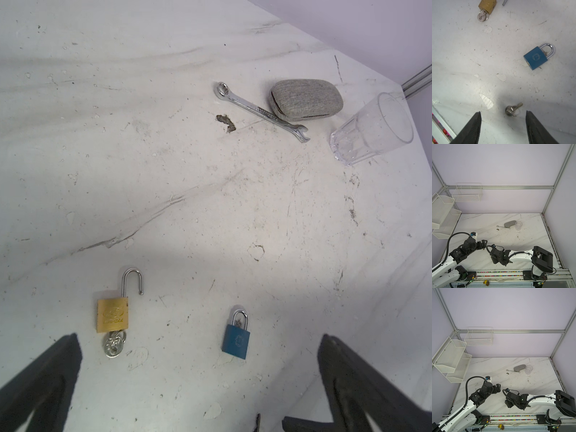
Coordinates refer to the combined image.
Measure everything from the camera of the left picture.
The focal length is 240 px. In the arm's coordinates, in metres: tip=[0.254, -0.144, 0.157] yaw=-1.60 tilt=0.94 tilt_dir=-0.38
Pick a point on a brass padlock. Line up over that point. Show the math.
Brass padlock: pixel (112, 314)
Where the gripper would land: (131, 336)
Gap right in the image ≈ -0.019 m
Gap up in the image ≈ 0.015 m
Image right, in the arm's axes = (cos(yaw), sin(yaw)) = (cos(-1.60), sin(-1.60)) = (-0.029, -1.000)
Image up, in the arm's axes = (-sin(yaw), cos(yaw)) = (1.000, -0.029)
Move = gap right × image right + gap up × image up = -0.019 × (-0.029, -1.000) + 0.015 × (1.000, -0.029) = (0.016, 0.019) m
Target = tip + move = (0.254, -0.144) + (0.016, 0.019) = (0.270, -0.125) m
Length of the move = √(0.016² + 0.019²) = 0.025 m
Lined up to begin with (within 0.02 m)? 0.025 ≥ 0.02, so no
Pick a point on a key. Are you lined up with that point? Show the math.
Key: pixel (115, 342)
Where the gripper would land: (131, 336)
Gap right in the image ≈ -0.013 m
Gap up in the image ≈ -0.005 m
Image right, in the arm's axes = (cos(yaw), sin(yaw)) = (cos(-1.60), sin(-1.60)) = (-0.029, -1.000)
Image up, in the arm's axes = (-sin(yaw), cos(yaw)) = (1.000, -0.029)
Move = gap right × image right + gap up × image up = -0.013 × (-0.029, -1.000) + (-0.005) × (1.000, -0.029) = (-0.005, 0.013) m
Target = tip + move = (0.254, -0.144) + (-0.005, 0.013) = (0.249, -0.131) m
Length of the move = √((-0.005)² + 0.013²) = 0.014 m
Lined up (within 0.02 m)? 0.014 < 0.02, so yes
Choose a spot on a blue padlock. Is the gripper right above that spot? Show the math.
Blue padlock: pixel (236, 338)
Where the gripper would land: (131, 336)
Gap right in the image ≈ 0.100 m
Gap up in the image ≈ -0.005 m
Image right, in the arm's axes = (cos(yaw), sin(yaw)) = (cos(-1.60), sin(-1.60)) = (-0.029, -1.000)
Image up, in the arm's axes = (-sin(yaw), cos(yaw)) = (1.000, -0.029)
Move = gap right × image right + gap up × image up = 0.100 × (-0.029, -1.000) + (-0.005) × (1.000, -0.029) = (-0.008, -0.100) m
Target = tip + move = (0.254, -0.144) + (-0.008, -0.100) = (0.246, -0.244) m
Length of the move = √((-0.008)² + (-0.100)²) = 0.100 m
Lined up (within 0.02 m)? 0.100 ≥ 0.02, so no
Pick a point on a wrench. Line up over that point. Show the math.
Wrench: pixel (261, 112)
Where the gripper would land: (131, 336)
Gap right in the image ≈ 0.160 m
Gap up in the image ≈ 0.285 m
Image right, in the arm's axes = (cos(yaw), sin(yaw)) = (cos(-1.60), sin(-1.60)) = (-0.029, -1.000)
Image up, in the arm's axes = (-sin(yaw), cos(yaw)) = (1.000, -0.029)
Move = gap right × image right + gap up × image up = 0.160 × (-0.029, -1.000) + 0.285 × (1.000, -0.029) = (0.280, -0.168) m
Target = tip + move = (0.254, -0.144) + (0.280, -0.168) = (0.534, -0.312) m
Length of the move = √(0.280² + (-0.168)²) = 0.327 m
Lined up to begin with (within 0.02 m)? 0.327 ≥ 0.02, so no
